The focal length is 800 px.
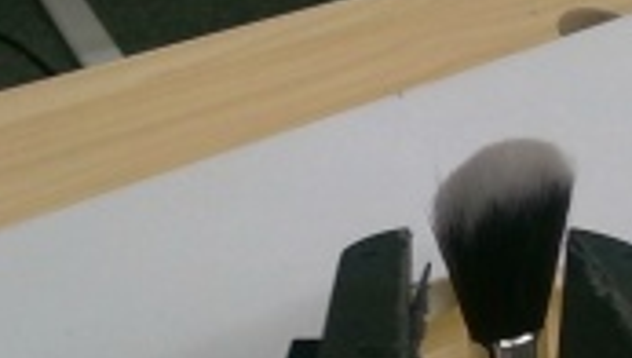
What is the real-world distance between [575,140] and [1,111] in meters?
0.246

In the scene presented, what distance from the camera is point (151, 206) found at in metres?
0.297

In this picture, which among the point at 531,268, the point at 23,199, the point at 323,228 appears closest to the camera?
the point at 531,268

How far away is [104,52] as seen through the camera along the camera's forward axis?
144.4 cm

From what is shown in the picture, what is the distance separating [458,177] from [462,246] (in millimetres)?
11

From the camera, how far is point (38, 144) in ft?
1.139

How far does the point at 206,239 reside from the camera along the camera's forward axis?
28.7cm

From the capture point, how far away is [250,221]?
29.4 centimetres

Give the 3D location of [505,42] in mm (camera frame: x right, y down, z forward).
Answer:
(101, -72, 419)

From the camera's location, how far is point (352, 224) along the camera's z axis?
29.5 cm

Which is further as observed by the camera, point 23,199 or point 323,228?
point 23,199

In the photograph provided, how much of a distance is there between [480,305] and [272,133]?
0.243m

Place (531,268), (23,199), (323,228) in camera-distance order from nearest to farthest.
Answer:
1. (531,268)
2. (323,228)
3. (23,199)

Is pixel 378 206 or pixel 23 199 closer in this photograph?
pixel 378 206

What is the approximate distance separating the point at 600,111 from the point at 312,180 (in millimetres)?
139

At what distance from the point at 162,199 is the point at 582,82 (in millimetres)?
199

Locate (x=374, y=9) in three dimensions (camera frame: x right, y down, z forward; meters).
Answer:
(0.033, -0.090, 0.432)

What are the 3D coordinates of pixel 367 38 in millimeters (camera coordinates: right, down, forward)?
(27, -71, 413)

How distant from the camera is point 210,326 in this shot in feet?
0.859

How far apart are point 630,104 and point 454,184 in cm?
26.4

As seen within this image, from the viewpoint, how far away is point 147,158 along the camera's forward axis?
1.130 feet

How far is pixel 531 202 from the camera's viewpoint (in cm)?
11.7

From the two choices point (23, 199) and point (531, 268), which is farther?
point (23, 199)
